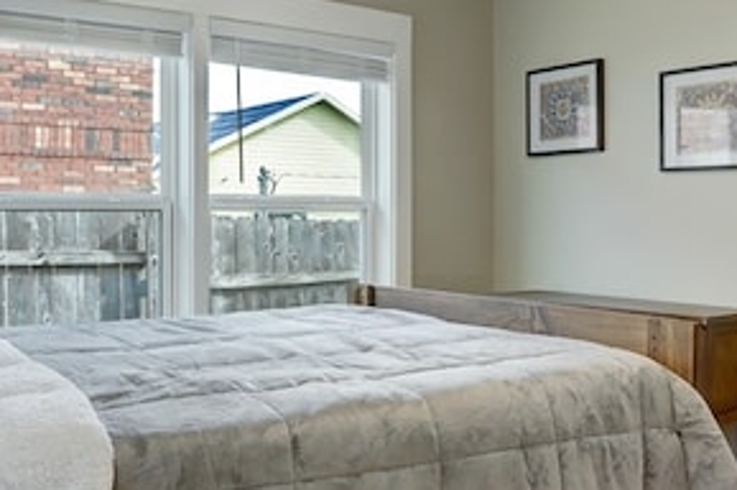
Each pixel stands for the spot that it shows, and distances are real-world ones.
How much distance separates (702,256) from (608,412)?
1751 mm

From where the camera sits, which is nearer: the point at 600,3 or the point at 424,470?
the point at 424,470

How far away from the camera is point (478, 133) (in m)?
4.35

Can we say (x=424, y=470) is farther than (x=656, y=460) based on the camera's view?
No

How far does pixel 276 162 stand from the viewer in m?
3.83

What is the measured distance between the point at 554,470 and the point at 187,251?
2089mm

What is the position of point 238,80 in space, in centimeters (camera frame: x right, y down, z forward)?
(-56, -70, 365)

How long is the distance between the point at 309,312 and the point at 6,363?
1284mm

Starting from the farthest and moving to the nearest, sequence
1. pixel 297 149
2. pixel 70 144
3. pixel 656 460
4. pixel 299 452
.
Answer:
pixel 297 149, pixel 70 144, pixel 656 460, pixel 299 452

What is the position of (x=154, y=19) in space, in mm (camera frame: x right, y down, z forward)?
(-837, -882, 3340)

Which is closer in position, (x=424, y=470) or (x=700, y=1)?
(x=424, y=470)

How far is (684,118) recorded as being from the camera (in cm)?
347

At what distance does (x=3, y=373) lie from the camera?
168cm

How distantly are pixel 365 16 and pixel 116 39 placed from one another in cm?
117

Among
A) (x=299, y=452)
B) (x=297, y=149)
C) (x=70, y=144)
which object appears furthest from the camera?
(x=297, y=149)

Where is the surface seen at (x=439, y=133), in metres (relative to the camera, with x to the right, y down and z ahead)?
(0.35, -0.55, 4.21)

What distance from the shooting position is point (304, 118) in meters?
3.92

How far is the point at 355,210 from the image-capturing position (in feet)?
13.3

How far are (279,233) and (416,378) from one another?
6.93 feet

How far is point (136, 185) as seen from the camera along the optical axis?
342cm

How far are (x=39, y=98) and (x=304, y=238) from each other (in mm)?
1294

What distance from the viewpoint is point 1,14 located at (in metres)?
3.04

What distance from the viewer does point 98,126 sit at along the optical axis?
3321 millimetres
